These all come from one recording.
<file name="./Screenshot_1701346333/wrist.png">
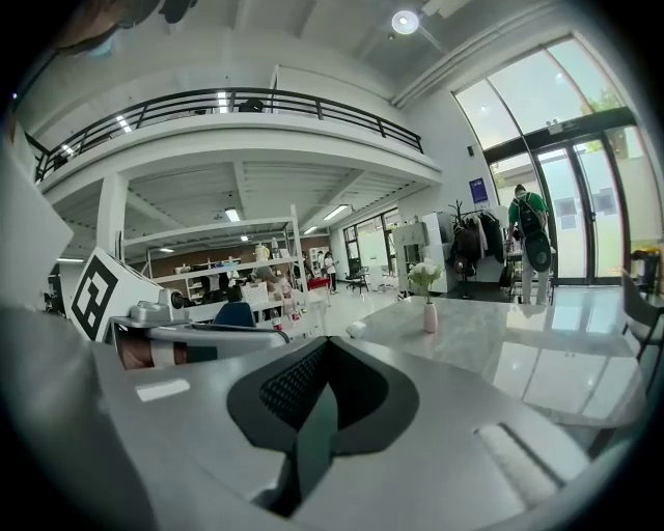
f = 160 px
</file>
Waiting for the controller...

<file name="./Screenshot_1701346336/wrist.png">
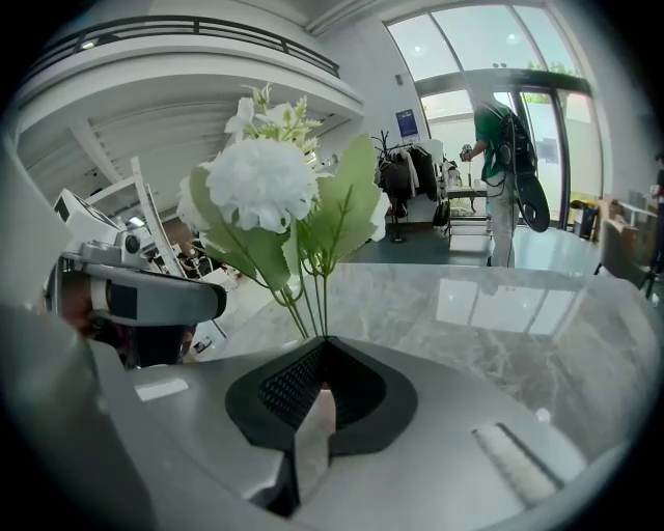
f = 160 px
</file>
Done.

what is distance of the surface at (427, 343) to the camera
0.22 metres
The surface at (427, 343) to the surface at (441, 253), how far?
2.14 metres
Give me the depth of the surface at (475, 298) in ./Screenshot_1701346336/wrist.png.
0.26 metres
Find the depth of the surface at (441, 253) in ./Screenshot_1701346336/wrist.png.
1.88 metres
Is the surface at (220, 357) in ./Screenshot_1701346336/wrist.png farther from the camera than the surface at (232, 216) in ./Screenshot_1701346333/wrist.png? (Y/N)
N
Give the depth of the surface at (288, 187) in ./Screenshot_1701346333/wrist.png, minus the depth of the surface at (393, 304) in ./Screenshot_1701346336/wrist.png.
2.66 metres
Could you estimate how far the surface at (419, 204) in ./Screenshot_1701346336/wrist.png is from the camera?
2.56 metres
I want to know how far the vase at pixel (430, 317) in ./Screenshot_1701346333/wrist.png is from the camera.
0.56 metres
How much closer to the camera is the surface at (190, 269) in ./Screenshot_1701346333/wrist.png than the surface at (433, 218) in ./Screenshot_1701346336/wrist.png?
1.28 metres
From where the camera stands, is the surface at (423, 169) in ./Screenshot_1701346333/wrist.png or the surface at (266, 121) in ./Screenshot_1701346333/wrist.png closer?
The surface at (266, 121) in ./Screenshot_1701346333/wrist.png
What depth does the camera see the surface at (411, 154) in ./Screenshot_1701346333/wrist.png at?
2.38 metres
